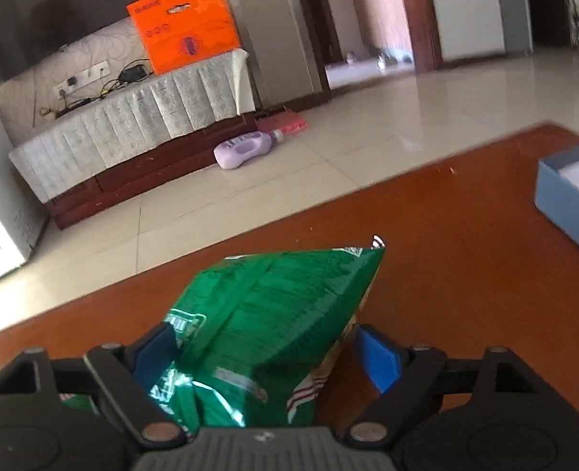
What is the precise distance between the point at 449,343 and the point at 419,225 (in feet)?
0.34

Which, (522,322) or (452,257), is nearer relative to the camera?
(522,322)

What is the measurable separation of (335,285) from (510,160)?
0.889 feet

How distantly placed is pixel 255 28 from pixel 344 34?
70.87 inches

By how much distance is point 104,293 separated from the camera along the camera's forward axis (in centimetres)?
27.4

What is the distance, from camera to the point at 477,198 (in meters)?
0.25

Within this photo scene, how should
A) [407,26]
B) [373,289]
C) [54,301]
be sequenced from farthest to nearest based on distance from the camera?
[407,26] > [54,301] > [373,289]

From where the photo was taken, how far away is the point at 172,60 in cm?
141.2

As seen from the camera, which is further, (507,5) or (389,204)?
(507,5)

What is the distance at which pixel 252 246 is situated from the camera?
27.5 cm

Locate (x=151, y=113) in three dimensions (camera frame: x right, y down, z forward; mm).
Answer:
(-624, -565, 1474)

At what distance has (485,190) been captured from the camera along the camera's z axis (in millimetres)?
260

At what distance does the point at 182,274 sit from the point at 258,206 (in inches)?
40.06

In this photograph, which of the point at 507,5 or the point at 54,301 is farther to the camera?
the point at 507,5

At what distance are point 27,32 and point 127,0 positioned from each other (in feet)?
1.94

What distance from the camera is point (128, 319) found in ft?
0.79

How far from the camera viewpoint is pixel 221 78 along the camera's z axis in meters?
1.49

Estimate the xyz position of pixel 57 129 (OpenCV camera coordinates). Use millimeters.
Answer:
(-1077, -507, 1348)

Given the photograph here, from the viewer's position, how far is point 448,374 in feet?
0.26

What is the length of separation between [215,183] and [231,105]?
387 mm

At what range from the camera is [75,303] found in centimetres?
27.3

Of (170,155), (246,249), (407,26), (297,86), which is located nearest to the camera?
(246,249)

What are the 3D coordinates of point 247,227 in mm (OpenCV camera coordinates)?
(-139, -28, 1179)
